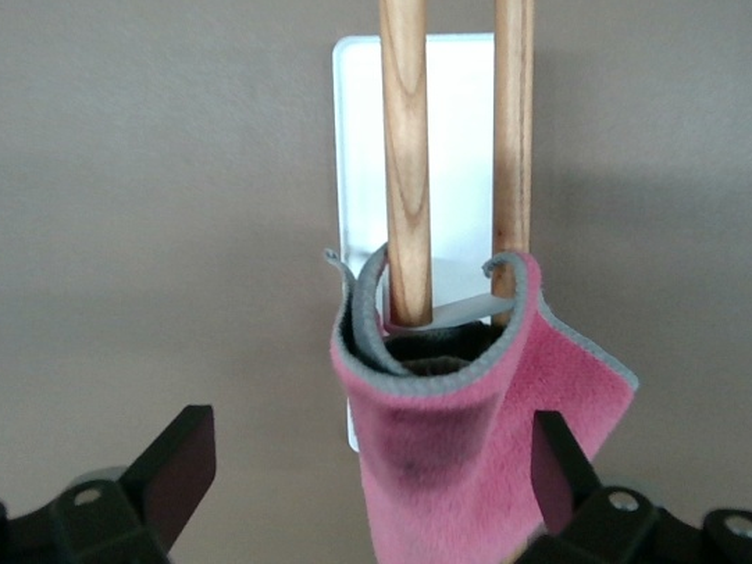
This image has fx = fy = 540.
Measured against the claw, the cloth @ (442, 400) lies right.
